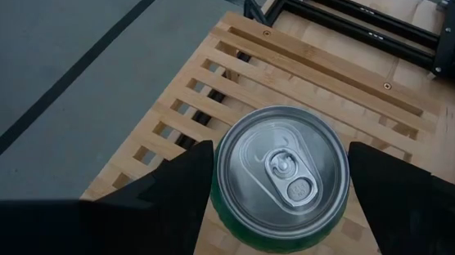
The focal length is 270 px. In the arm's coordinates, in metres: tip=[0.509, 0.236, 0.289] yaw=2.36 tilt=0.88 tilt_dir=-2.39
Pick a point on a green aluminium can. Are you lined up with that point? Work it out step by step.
Green aluminium can: at (281, 186)
Spot straight below the gripper: (288, 156)
Gap right in the image ≈ -0.004 m
Gap up in the image ≈ -0.012 m
Image right, in the arm's axes = (cos(yaw), sin(yaw)) = (cos(2.36), sin(2.36)) = (-0.710, 0.704)
Image up, in the arm's axes = (-sin(yaw), cos(yaw)) = (-0.704, -0.710)
Move = gap right × image right + gap up × image up = -0.004 × (-0.710, 0.704) + (-0.012) × (-0.704, -0.710) = (0.011, 0.006) m
Goal = tip + move = (0.509, 0.236) + (0.011, 0.006) = (0.520, 0.242) m
Length of the move = √(0.011² + 0.006²) = 0.013 m
Lined up (within 0.02 m)? 0.013 < 0.02, so yes
